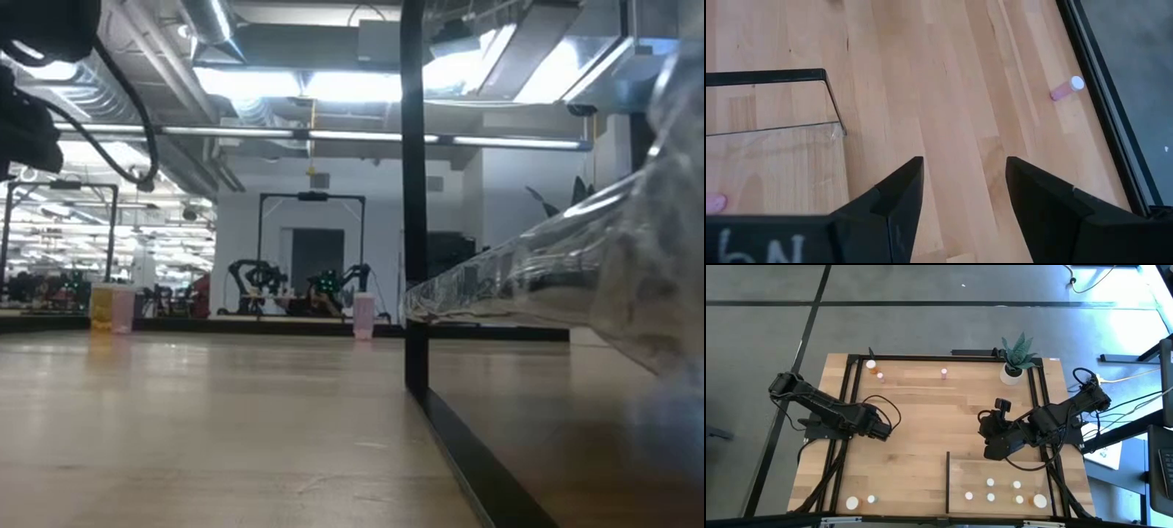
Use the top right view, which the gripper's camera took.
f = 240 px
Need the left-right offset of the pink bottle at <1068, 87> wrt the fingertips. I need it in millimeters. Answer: Best guess: 229 millimeters right.
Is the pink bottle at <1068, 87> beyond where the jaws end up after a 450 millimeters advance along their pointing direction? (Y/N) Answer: N
